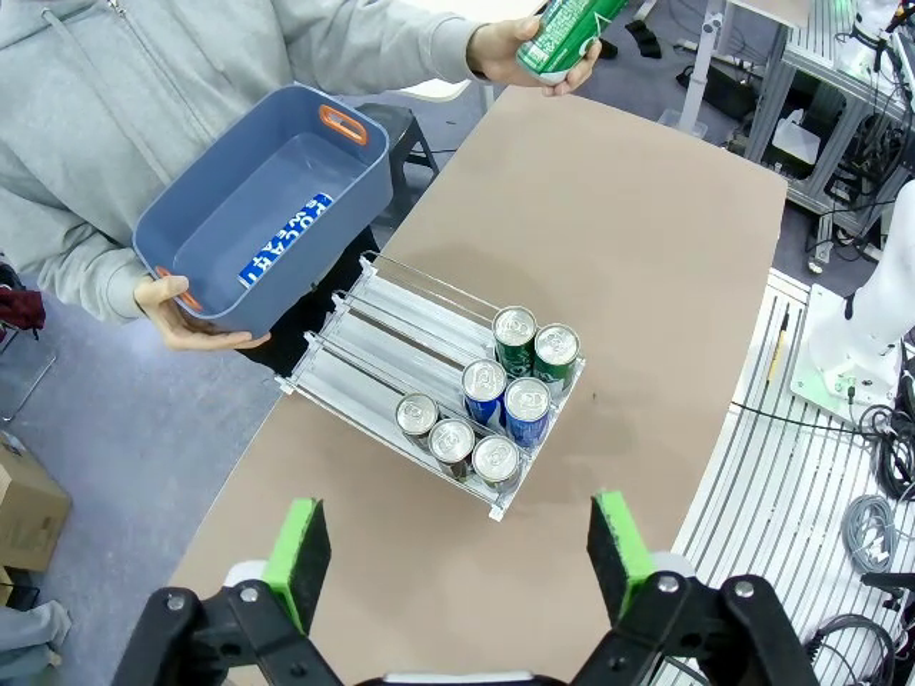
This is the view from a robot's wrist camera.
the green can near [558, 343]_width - 4.6 centimetres
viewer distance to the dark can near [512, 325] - 59.9 centimetres
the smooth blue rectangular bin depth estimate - 64.3 centimetres
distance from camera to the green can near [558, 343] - 58.1 centimetres
